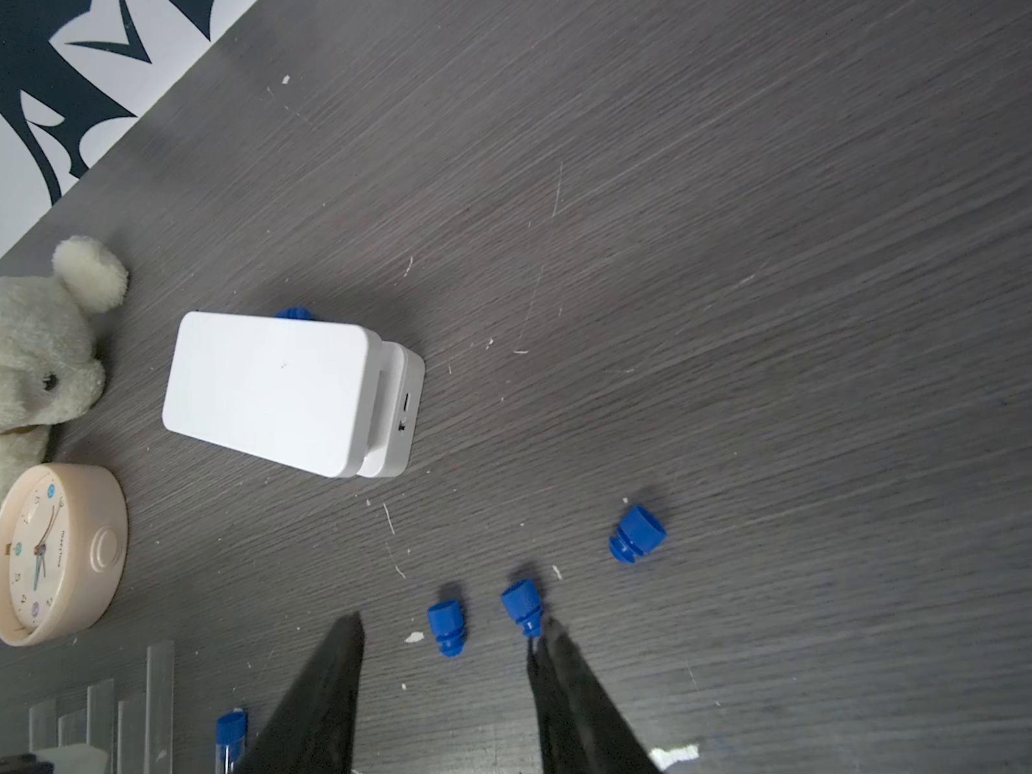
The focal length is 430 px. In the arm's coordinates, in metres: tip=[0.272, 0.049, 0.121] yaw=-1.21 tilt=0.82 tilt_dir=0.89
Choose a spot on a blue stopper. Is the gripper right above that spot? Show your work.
Blue stopper: pixel (640, 532)
Going straight down, the gripper lands at: (587, 564)
Error right in the picture ≈ 0.025 m
Error up in the picture ≈ 0.015 m
Picture right, in the arm's axes = (cos(yaw), sin(yaw)) = (cos(-1.21), sin(-1.21)) = (0.353, -0.936)
Picture up, in the arm's axes = (-sin(yaw), cos(yaw)) = (0.936, 0.353)
Move = error right · picture right + error up · picture up = 0.025 · (0.353, -0.936) + 0.015 · (0.936, 0.353) = (0.023, -0.018) m
New position = tip + move = (0.272, 0.049) + (0.023, -0.018) = (0.295, 0.031) m
Distance to move = √(0.023² + (-0.018)²) = 0.029 m
Lined up (within 0.02 m)? 0.029 ≥ 0.02, so no
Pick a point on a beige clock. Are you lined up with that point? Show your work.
Beige clock: pixel (61, 529)
Going straight down, the gripper lands at: (587, 564)
Error right in the picture ≈ -0.377 m
Error up in the picture ≈ 0.001 m
Picture right, in the arm's axes = (cos(yaw), sin(yaw)) = (cos(-1.21), sin(-1.21)) = (0.353, -0.936)
Picture up, in the arm's axes = (-sin(yaw), cos(yaw)) = (0.936, 0.353)
Move = error right · picture right + error up · picture up = -0.377 · (0.353, -0.936) + 0.001 · (0.936, 0.353) = (-0.132, 0.353) m
New position = tip + move = (0.272, 0.049) + (-0.132, 0.353) = (0.140, 0.402) m
Distance to move = √((-0.132)² + 0.353²) = 0.377 m
Lined up (within 0.02 m)? 0.377 ≥ 0.02, so no
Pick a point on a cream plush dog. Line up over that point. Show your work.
Cream plush dog: pixel (4, 375)
Going straight down, the gripper lands at: (587, 564)
Error right in the picture ≈ -0.386 m
Error up in the picture ≈ 0.103 m
Picture right, in the arm's axes = (cos(yaw), sin(yaw)) = (cos(-1.21), sin(-1.21)) = (0.353, -0.936)
Picture up, in the arm's axes = (-sin(yaw), cos(yaw)) = (0.936, 0.353)
Move = error right · picture right + error up · picture up = -0.386 · (0.353, -0.936) + 0.103 · (0.936, 0.353) = (-0.040, 0.398) m
New position = tip + move = (0.272, 0.049) + (-0.040, 0.398) = (0.232, 0.447) m
Distance to move = √((-0.040)² + 0.398²) = 0.400 m
Lined up before moving (within 0.02 m)? 0.400 ≥ 0.02, so no
